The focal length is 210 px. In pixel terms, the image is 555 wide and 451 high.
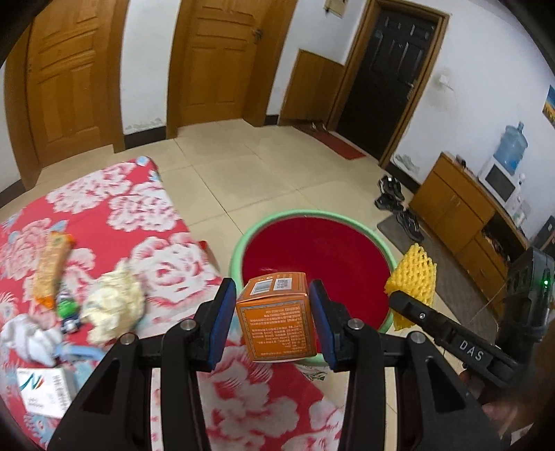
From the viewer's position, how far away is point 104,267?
0.178m

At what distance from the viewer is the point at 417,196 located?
4.551 ft

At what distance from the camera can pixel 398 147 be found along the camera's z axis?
5.995 feet

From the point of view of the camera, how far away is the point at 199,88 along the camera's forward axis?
1497 millimetres

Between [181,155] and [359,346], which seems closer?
[359,346]

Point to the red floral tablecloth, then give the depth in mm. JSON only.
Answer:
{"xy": [149, 222], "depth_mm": 237}

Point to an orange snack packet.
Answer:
(50,267)

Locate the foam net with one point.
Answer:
(412, 281)

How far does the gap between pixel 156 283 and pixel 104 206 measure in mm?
158

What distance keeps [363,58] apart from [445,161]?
1673 mm

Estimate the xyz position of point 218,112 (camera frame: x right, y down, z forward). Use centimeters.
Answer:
(-55.5, -114.3, 180.5)

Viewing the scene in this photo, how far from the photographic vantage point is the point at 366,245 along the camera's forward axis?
34.1 centimetres

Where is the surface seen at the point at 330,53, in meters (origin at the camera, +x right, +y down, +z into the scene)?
(0.594, -1.885, 1.651)

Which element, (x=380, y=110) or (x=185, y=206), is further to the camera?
(x=380, y=110)

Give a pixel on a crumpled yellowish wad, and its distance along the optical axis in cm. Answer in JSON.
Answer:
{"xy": [113, 305], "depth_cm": 12.5}

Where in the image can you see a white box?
(45,390)

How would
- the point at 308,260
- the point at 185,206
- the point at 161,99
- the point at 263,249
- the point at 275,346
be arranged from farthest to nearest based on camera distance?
the point at 161,99
the point at 185,206
the point at 308,260
the point at 263,249
the point at 275,346

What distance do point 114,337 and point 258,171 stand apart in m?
1.353

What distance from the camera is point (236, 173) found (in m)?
1.315

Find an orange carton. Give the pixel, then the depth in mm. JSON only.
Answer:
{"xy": [277, 317], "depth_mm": 113}

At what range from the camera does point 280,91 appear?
178.6 cm

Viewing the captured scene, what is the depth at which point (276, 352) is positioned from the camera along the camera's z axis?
0.111 meters

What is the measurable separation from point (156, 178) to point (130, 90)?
4.483 ft
